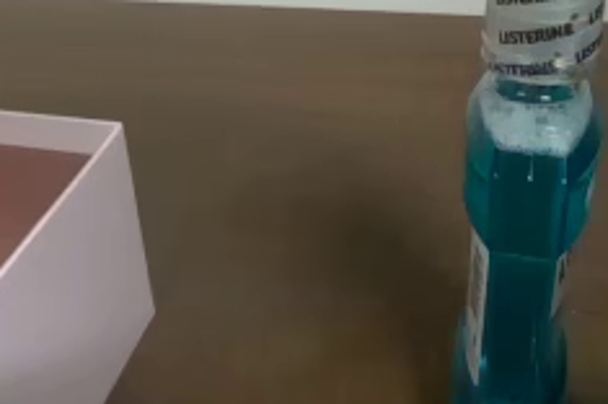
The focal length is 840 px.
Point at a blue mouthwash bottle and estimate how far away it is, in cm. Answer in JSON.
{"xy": [531, 110], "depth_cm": 21.7}
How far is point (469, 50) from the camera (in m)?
0.574
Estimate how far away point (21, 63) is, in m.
0.556
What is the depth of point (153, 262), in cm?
38.0
